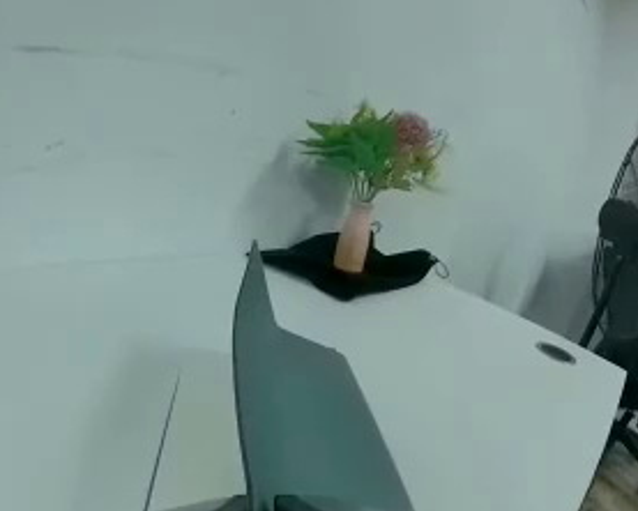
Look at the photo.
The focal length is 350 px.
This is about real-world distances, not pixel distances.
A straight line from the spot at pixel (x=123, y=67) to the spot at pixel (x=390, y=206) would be 638 mm long.
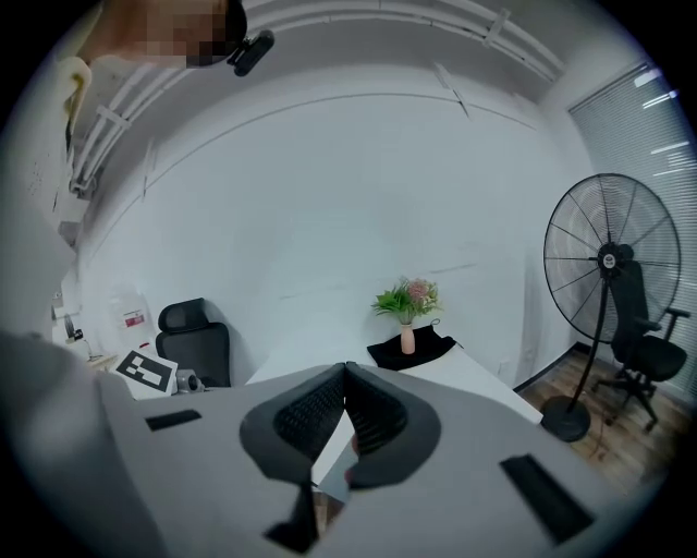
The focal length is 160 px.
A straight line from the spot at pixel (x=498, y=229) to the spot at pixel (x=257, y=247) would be 1255 mm long.
